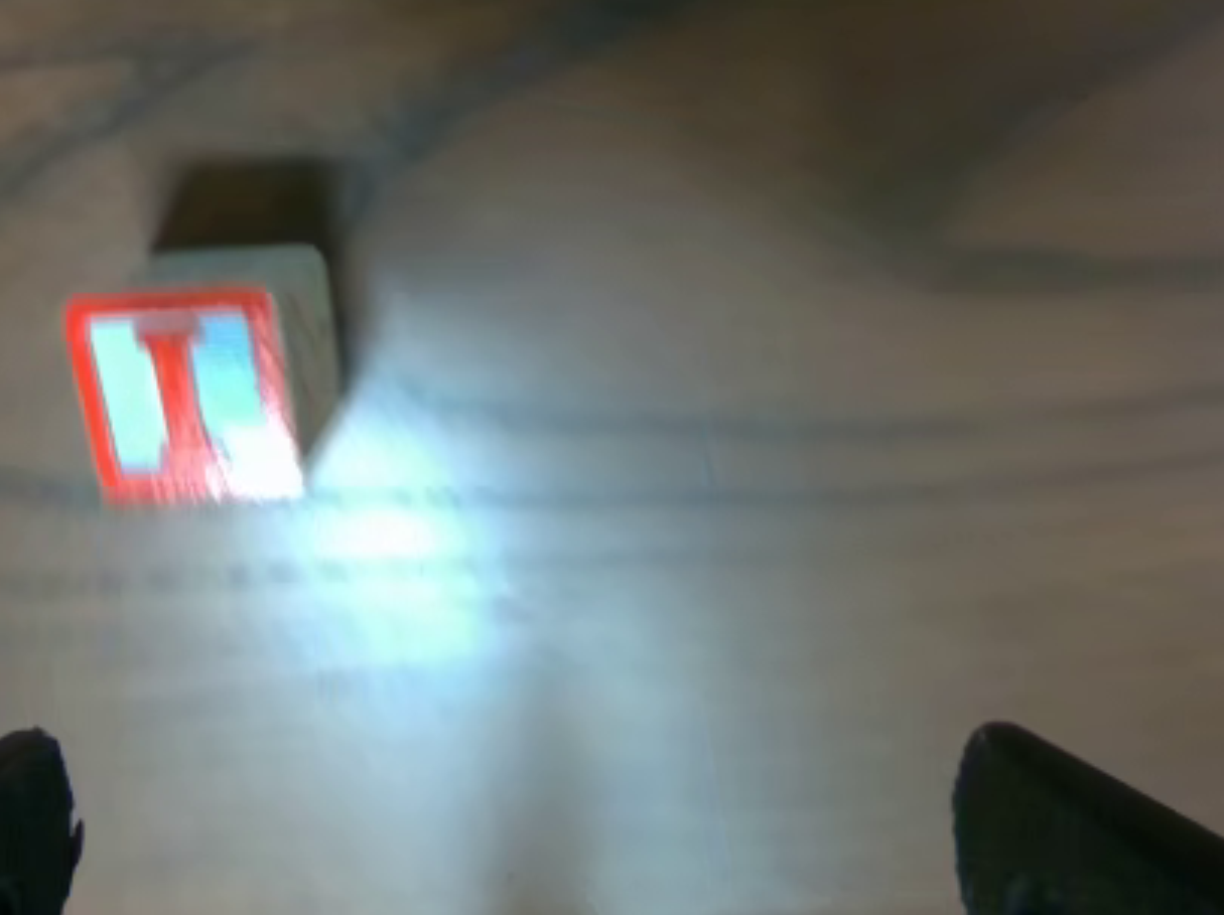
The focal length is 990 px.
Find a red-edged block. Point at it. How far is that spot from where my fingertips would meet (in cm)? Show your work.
Where the fingertips would meet: at (496, 806), depth ≈ 9.5 cm
Red-edged block: at (176, 348), depth ≈ 13.1 cm
Ahead = object depth - fingertip depth = 13.1 - 9.5 = 3.6 cm
Right of the fingertips ≈ -4.3 cm
Down from the fingertips ≈ -4.8 cm
Straight-line distance = √(ahead² + right² + down²) = √(3.6² + (-4.3)² + (-4.8)²) = 7.4 cm
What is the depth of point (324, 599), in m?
0.179
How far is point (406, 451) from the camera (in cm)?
16.7
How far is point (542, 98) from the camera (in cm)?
14.5
